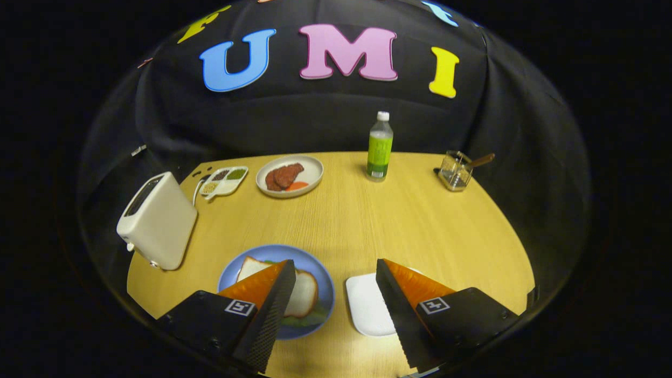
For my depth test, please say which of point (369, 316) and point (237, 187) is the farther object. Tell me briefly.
Point (237, 187).
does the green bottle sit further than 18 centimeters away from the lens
Yes.
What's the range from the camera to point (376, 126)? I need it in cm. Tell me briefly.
About 40.5 centimeters.
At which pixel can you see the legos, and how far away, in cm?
I'd need a view that shows the legos, and this one doesn't.
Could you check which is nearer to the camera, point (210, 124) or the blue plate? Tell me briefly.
the blue plate
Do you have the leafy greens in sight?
Yes.
